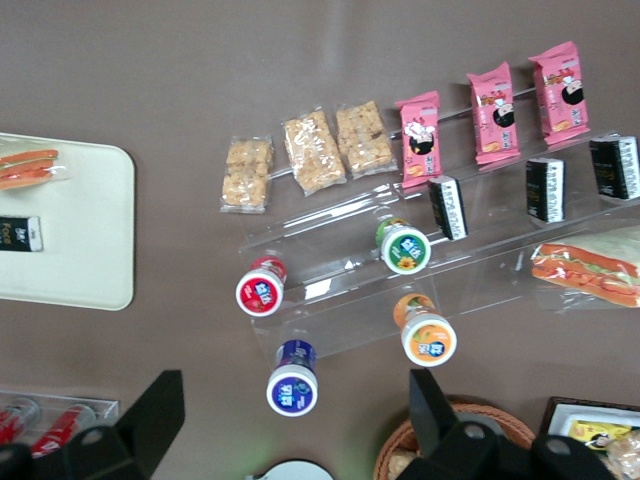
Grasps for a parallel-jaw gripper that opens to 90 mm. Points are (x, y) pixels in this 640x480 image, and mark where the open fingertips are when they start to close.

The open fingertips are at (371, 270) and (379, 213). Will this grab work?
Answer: No

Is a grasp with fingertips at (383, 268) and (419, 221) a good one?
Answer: Yes

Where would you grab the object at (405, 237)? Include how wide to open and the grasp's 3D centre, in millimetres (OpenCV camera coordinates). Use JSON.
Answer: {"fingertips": [[377, 265], [425, 225]], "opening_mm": 75, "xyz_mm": [95, 6, 476]}

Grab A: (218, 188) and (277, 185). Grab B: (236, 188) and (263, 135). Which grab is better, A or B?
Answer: A

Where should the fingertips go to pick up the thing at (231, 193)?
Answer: [[219, 176], [276, 181]]

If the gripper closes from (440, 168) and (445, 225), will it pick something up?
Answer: No

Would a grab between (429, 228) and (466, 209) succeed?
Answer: Yes

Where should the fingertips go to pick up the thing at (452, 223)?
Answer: [[425, 211], [464, 200]]

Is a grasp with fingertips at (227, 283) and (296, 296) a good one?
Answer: Yes

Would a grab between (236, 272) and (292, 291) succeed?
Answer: Yes

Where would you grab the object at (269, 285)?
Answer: [[235, 274], [290, 298]]

